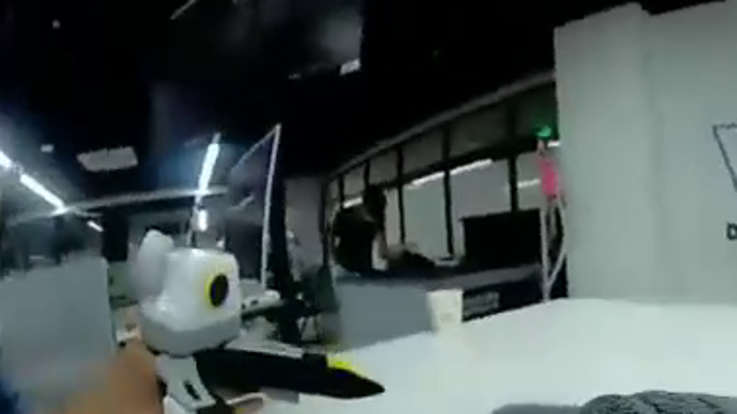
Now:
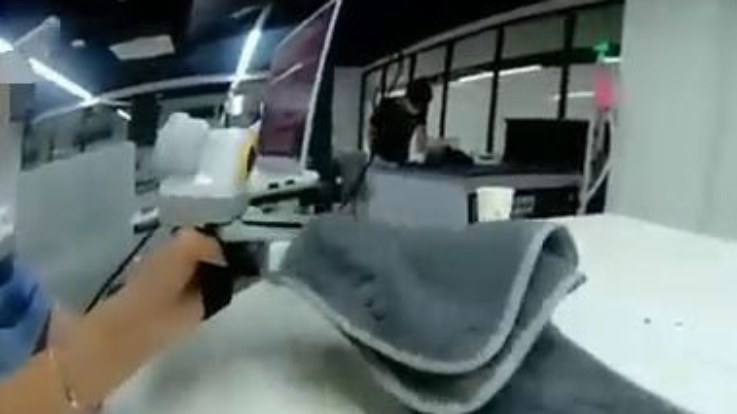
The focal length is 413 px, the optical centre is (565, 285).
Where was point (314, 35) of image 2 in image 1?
[261, 166]
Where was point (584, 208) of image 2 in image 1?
[547, 297]
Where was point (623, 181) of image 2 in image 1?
[581, 265]
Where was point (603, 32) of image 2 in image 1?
[542, 116]
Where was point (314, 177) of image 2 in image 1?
[275, 296]
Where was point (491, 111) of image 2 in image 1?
[446, 211]
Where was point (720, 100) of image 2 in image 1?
[661, 166]
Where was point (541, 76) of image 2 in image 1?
[490, 171]
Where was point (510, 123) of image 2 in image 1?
[466, 221]
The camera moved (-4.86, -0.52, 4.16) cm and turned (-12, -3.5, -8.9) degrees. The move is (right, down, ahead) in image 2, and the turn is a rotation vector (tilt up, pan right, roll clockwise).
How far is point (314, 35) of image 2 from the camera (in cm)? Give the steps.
Same point in image 1: (261, 166)
Lens distortion: too large to triangulate
Depth by eye ~ 41.3 cm
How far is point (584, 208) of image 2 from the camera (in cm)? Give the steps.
Same point in image 1: (547, 297)
Lens distortion: small
Corrected for the turn = (547, 297) rotated by (12, 3.5, 8.9) degrees = (577, 209)
Parallax in x = 577 - 584 = -7 px, too small to triangulate
Depth by eye ~ 281.0 cm
